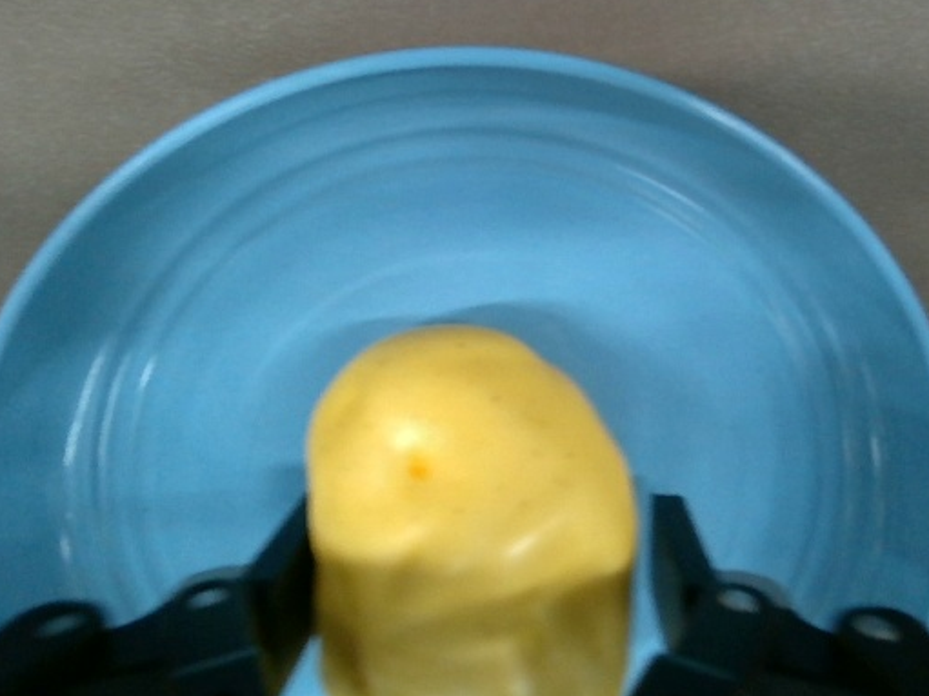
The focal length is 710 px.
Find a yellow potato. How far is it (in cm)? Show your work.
Pixel: (471, 500)
Edge pixels: (309, 513), (635, 513)
Size in pixels = 635 - 309 = 326 px
Real size ≈ 5.6 cm
Distance from the camera = focal length · real size / size in pixels = 710 · 5.6 / 326 = 12.2 cm
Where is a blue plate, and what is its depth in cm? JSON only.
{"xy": [564, 202], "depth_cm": 14.3}
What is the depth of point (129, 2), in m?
0.136
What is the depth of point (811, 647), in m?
0.107
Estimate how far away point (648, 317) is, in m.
0.149
